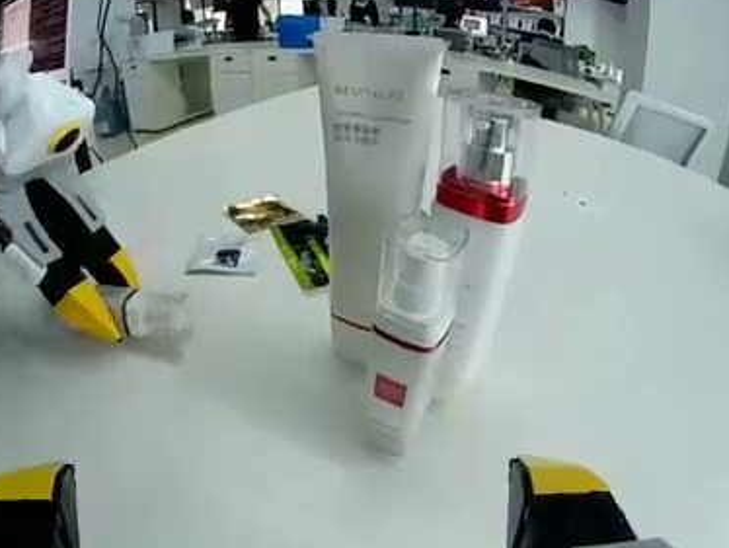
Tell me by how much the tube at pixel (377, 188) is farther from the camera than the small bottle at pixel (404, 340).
34 millimetres.
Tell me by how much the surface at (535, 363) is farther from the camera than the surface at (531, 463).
161 millimetres.
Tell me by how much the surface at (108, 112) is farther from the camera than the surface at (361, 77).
3070 millimetres.
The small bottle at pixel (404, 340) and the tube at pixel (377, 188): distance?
74 millimetres.
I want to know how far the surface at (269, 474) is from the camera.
188 millimetres.
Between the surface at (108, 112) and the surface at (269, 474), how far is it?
4249 millimetres.
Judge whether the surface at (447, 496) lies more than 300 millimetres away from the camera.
No.
